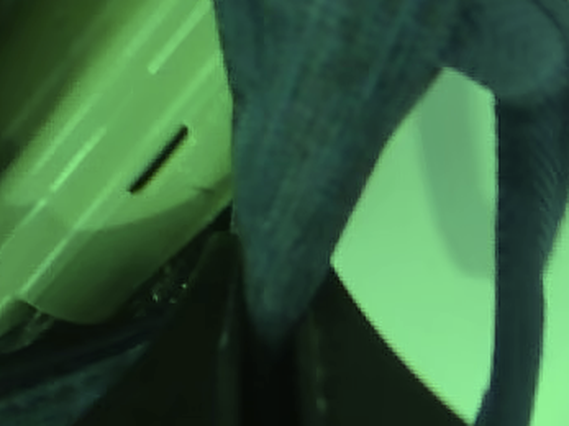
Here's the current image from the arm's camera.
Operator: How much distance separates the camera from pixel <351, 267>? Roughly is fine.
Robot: roughly 26cm
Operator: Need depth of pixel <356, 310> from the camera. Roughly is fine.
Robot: roughly 10cm
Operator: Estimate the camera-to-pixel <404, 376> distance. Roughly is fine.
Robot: roughly 8cm
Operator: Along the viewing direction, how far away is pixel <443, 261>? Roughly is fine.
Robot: roughly 25cm
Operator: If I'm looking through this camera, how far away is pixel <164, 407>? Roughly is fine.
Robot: roughly 8cm
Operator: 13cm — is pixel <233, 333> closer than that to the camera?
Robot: yes
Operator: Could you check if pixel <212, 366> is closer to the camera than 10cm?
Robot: yes
